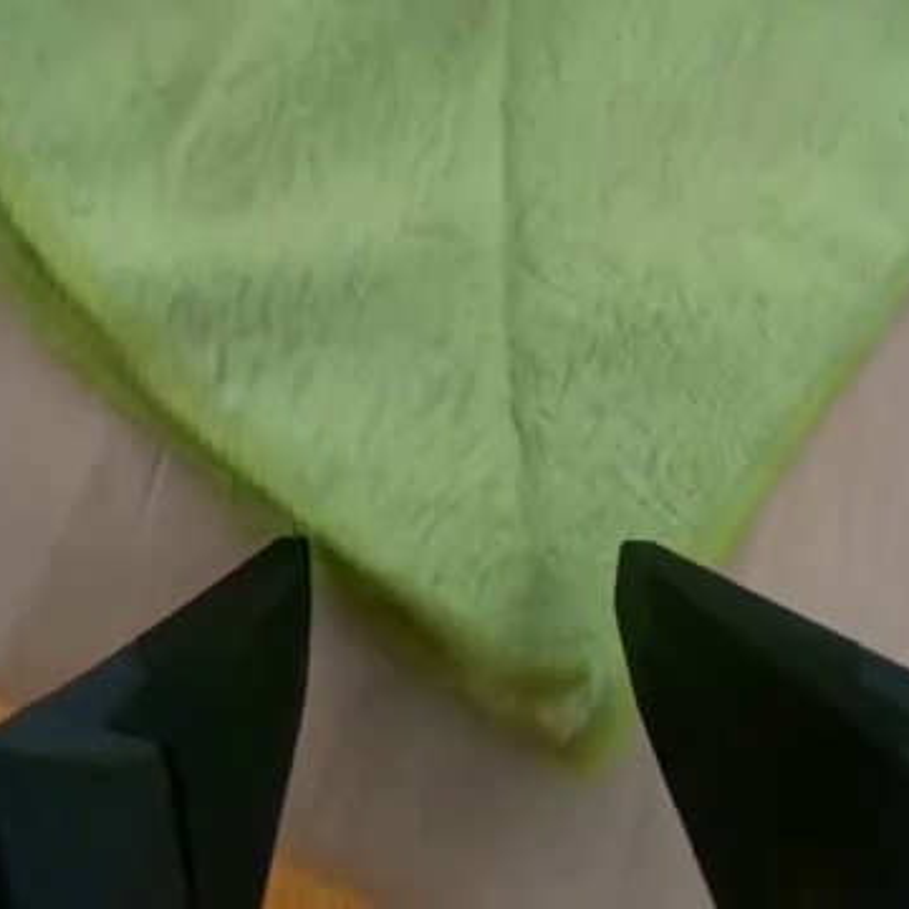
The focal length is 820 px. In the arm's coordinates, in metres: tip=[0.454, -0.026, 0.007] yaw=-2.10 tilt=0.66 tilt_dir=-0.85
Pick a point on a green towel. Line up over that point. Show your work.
Green towel: pixel (483, 253)
Where the gripper would land: (443, 598)
Error right in the picture ≈ 0.007 m
Error up in the picture ≈ 0.054 m
Picture right, in the arm's axes = (cos(yaw), sin(yaw)) = (cos(-2.10), sin(-2.10)) = (-0.505, -0.863)
Picture up, in the arm's axes = (-sin(yaw), cos(yaw)) = (0.863, -0.505)
Move = error right * picture right + error up * picture up = 0.007 * (-0.505, -0.863) + 0.054 * (0.863, -0.505) = (0.043, -0.033) m
Target = tip + move = (0.454, -0.026) + (0.043, -0.033) = (0.497, -0.059) m
Distance to move = sqrt(0.043^2 + (-0.033)^2) = 0.054 m
Lined up to begin with (within 0.02 m)? 0.054 >= 0.02, so no
